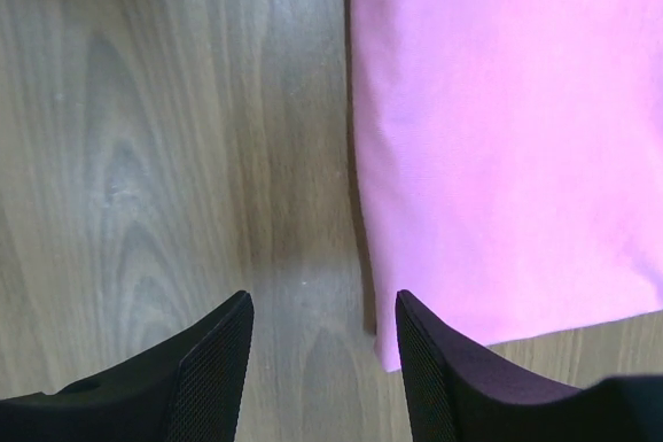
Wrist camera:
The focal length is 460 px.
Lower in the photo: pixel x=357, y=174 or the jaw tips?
The jaw tips are lower in the photo.
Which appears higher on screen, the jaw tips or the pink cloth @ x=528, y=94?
In the image, the pink cloth @ x=528, y=94 appears higher than the jaw tips.
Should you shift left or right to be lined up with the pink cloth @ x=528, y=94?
Right, as far as I can tell.
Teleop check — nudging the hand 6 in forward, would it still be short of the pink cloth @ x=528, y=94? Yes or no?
no
